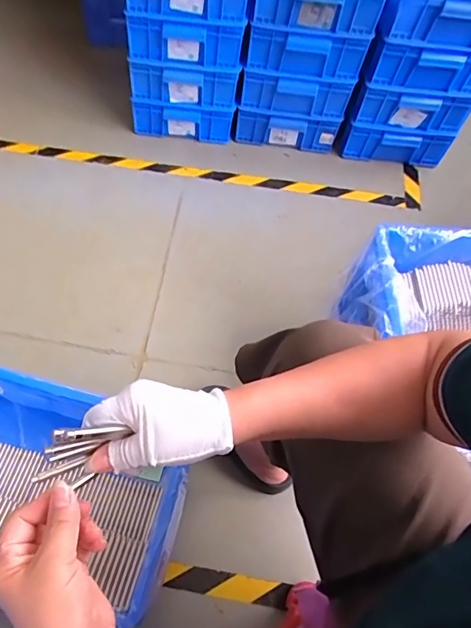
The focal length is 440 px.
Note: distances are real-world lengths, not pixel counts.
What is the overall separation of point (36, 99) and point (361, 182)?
1007mm

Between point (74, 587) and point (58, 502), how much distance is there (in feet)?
0.20

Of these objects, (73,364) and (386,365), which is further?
(73,364)

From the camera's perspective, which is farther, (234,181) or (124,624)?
(234,181)

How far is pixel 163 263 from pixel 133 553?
71.9cm

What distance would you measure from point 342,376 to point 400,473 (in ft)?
0.44

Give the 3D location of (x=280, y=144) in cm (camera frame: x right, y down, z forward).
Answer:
(11.7, -47.3, 139.4)

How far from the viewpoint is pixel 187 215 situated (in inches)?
51.59

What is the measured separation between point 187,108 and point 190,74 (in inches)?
3.62

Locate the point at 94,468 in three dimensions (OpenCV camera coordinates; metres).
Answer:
(-0.110, 0.121, 0.320)

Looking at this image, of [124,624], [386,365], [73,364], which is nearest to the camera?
[386,365]

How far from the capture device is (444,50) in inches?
47.31

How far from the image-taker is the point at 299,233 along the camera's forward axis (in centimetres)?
128.2

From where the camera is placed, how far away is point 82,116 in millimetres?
1368

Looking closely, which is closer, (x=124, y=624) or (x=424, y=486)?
(x=424, y=486)

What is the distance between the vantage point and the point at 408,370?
39.0 cm

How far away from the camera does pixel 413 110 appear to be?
51.60 inches

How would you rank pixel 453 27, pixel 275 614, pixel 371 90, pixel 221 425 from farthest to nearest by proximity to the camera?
pixel 371 90
pixel 453 27
pixel 275 614
pixel 221 425

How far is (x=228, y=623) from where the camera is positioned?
68.1cm

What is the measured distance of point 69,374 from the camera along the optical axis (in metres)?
0.96

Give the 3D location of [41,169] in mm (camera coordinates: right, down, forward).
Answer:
(-553, -397, 1261)

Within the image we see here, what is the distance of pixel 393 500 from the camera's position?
43.7 cm

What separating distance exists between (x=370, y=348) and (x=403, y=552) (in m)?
0.20
